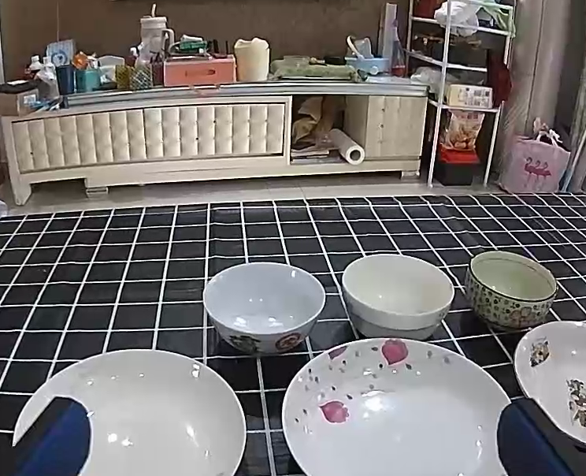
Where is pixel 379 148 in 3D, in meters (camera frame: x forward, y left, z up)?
(2.017, -0.367, 0.383)

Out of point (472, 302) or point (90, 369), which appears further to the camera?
point (472, 302)

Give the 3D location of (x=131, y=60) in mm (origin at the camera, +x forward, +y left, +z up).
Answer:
(1698, 620, 688)

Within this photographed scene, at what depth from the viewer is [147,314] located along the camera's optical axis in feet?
1.637

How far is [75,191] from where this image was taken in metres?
1.851

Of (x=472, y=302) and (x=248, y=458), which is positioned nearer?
(x=248, y=458)

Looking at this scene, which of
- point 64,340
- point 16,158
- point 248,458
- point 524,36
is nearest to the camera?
point 248,458

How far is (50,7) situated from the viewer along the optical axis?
1746 millimetres

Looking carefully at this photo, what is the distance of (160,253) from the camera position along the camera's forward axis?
0.612 metres

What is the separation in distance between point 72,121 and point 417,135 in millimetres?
1418

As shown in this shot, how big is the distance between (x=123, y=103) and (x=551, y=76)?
6.055ft

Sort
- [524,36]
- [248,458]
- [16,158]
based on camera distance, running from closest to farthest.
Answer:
[248,458] → [16,158] → [524,36]

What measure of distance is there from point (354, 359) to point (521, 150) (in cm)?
186.7

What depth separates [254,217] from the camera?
71.6cm

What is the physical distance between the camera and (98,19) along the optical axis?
181.7 cm

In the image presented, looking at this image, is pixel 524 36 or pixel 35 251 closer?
pixel 35 251

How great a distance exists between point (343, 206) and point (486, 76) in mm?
1479

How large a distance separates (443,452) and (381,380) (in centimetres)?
9.0

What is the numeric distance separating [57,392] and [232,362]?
16.4 centimetres

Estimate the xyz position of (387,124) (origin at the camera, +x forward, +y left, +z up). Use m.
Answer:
(1.972, -0.396, 0.481)

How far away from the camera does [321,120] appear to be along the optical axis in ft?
7.018

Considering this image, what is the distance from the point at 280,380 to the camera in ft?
1.379

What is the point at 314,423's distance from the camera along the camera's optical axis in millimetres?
363
